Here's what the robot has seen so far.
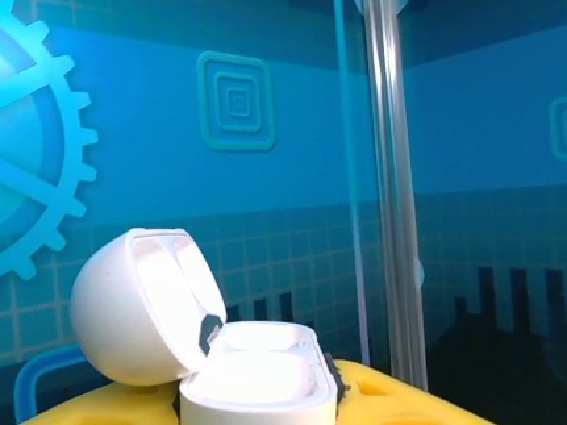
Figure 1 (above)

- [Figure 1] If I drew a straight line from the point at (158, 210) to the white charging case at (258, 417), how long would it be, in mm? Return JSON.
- {"answer_mm": 490}
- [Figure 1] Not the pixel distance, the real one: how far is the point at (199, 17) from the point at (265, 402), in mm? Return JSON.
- {"answer_mm": 575}
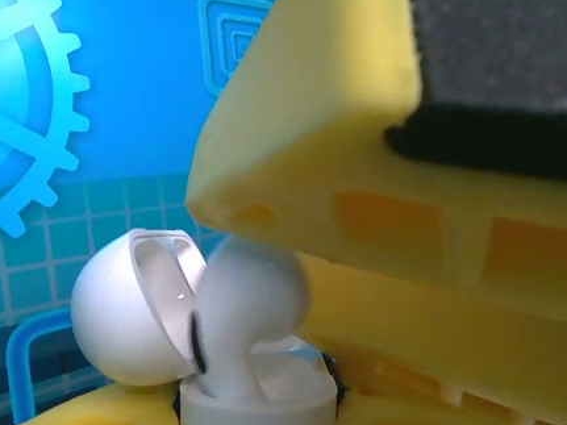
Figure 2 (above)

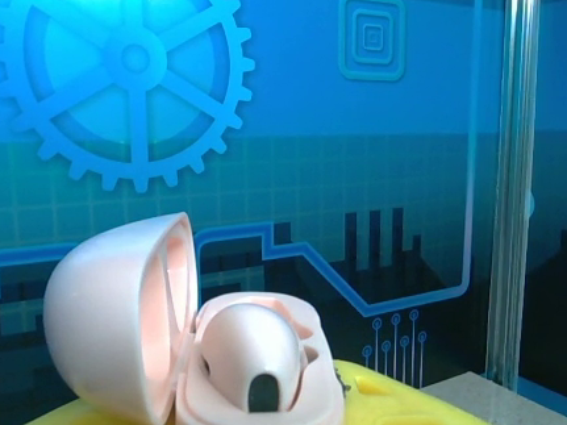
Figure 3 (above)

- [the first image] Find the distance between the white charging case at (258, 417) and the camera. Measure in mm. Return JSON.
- {"answer_mm": 60}
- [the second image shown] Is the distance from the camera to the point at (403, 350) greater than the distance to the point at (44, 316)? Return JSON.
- {"answer": false}
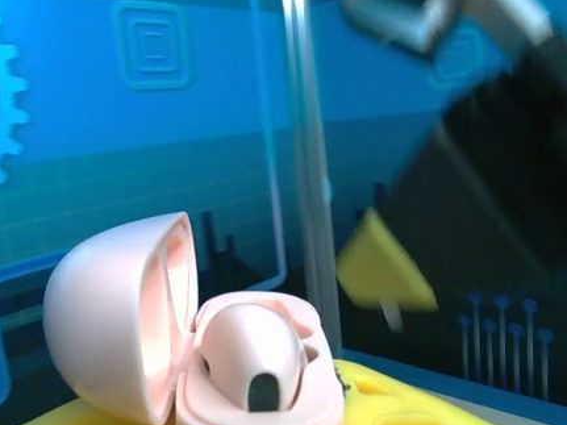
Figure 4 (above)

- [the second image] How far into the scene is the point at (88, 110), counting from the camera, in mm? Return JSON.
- {"answer_mm": 445}
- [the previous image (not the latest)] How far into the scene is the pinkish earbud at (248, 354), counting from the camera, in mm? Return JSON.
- {"answer_mm": 58}
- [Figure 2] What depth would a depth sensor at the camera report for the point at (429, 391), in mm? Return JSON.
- {"answer_mm": 82}
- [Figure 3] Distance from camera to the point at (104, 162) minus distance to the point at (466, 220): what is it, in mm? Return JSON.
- {"answer_mm": -300}
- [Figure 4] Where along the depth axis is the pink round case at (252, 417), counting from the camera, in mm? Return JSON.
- {"answer_mm": 54}
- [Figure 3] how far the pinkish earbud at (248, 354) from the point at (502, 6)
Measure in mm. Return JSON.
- {"answer_mm": 903}
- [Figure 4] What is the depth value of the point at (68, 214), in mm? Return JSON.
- {"answer_mm": 598}
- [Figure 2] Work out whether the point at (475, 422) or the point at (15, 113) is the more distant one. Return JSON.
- {"answer": "point at (15, 113)"}
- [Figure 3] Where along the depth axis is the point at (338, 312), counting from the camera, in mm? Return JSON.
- {"answer_mm": 731}
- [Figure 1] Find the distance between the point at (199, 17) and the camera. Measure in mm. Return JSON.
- {"answer_mm": 578}
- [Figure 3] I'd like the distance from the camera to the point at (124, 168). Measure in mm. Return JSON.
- {"answer_mm": 554}
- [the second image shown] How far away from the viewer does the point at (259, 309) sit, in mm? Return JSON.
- {"answer_mm": 69}
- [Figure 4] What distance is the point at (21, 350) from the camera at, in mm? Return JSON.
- {"answer_mm": 560}
